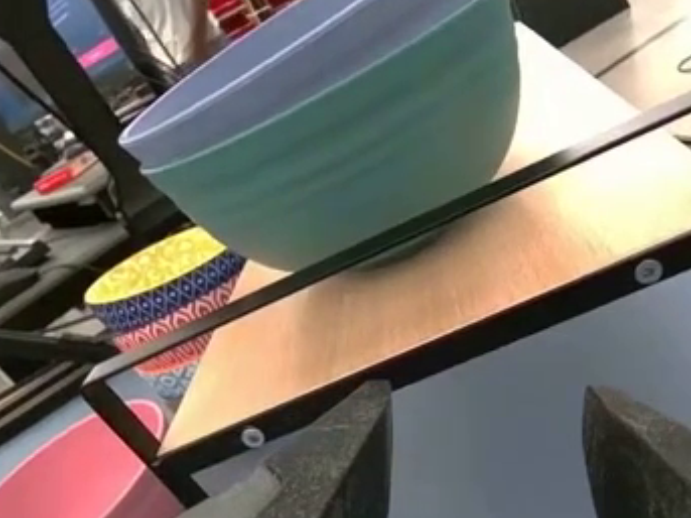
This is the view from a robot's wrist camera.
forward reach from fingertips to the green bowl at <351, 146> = 4.3 in
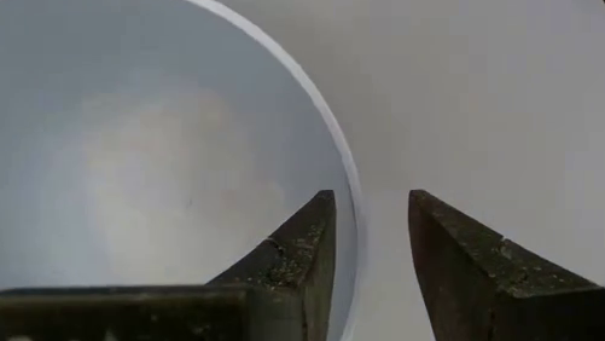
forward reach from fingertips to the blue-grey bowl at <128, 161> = 2.5 in
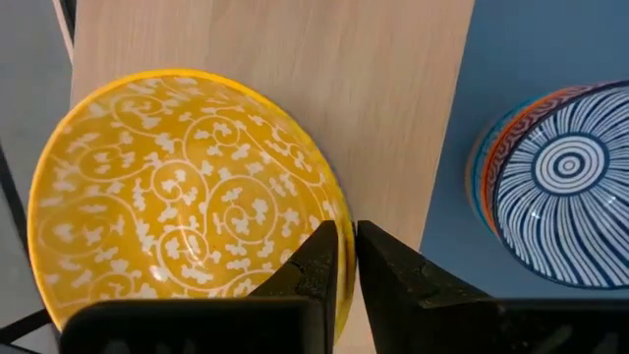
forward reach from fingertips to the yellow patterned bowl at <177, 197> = 1.5 in
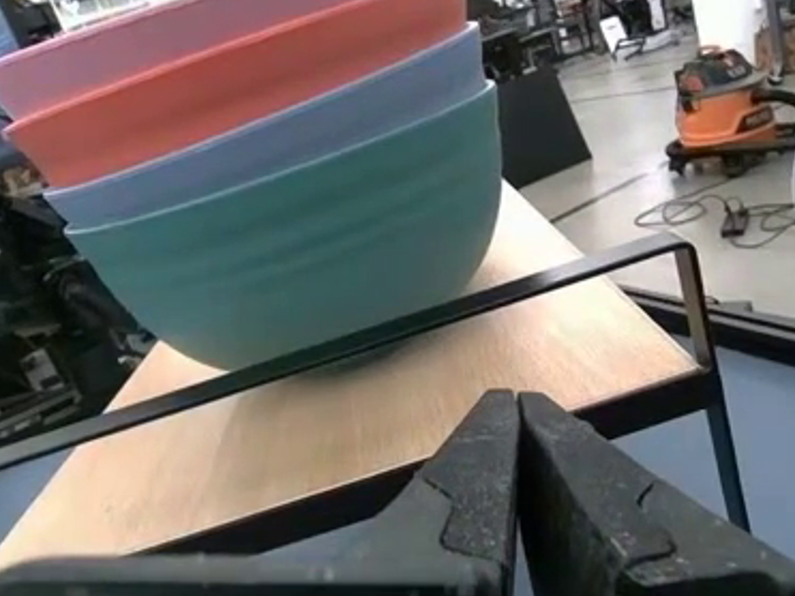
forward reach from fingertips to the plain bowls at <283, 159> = 3.5 in
